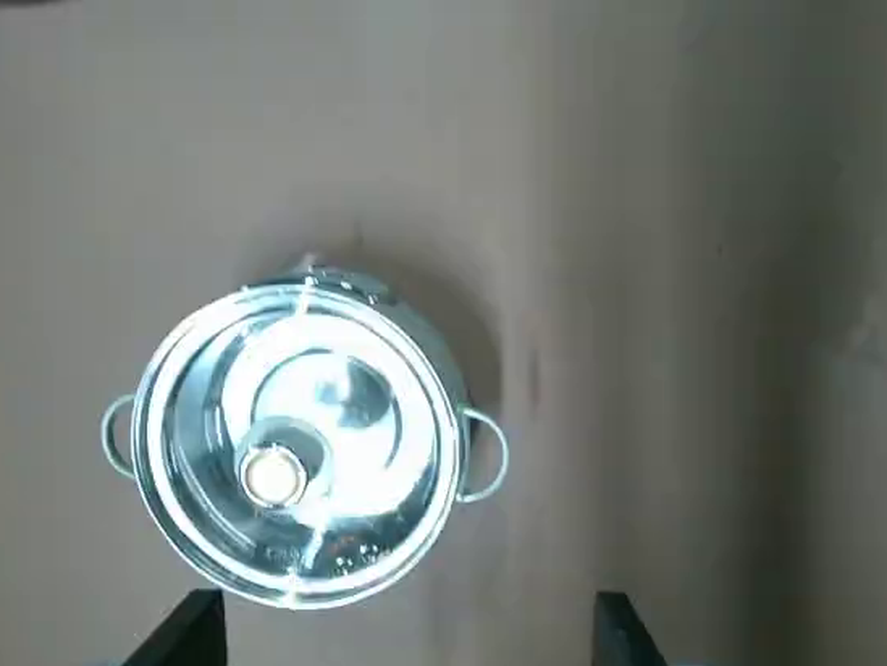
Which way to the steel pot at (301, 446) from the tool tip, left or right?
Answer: left
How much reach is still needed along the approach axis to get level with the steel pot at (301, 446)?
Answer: 27.0 cm
